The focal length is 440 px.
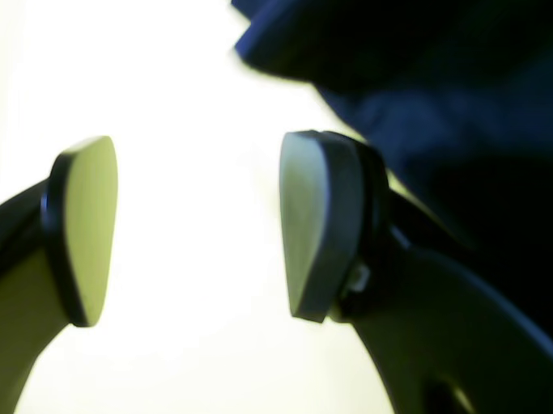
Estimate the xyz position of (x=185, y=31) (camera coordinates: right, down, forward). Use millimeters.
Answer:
(-41, -79, 191)

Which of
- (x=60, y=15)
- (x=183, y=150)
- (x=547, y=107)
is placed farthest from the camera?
(x=60, y=15)

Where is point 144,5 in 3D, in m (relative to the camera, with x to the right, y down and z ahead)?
(-0.067, -0.103, 0.210)

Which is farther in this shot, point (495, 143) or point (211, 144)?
point (211, 144)

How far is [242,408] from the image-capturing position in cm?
19.7

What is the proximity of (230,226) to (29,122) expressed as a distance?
0.286 metres

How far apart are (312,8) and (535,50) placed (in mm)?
50

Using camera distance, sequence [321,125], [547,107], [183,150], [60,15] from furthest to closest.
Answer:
[60,15] > [183,150] > [321,125] > [547,107]

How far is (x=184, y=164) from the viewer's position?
205 mm

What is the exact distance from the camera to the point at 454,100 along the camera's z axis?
11.8 centimetres

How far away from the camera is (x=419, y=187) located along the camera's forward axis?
12.5 centimetres

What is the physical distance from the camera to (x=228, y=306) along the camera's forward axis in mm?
194

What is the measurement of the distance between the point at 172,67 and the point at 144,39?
0.031 m

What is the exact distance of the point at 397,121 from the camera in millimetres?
128

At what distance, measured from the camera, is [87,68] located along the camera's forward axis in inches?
10.57

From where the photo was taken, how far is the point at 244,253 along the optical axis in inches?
7.17

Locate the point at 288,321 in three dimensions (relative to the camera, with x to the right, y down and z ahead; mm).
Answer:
(4, 42, 169)

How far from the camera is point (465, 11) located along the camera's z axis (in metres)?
0.110

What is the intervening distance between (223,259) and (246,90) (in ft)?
0.241

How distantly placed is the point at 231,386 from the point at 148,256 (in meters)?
0.082

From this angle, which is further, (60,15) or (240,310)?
(60,15)

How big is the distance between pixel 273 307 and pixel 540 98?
11.1cm

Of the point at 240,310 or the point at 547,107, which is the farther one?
the point at 240,310
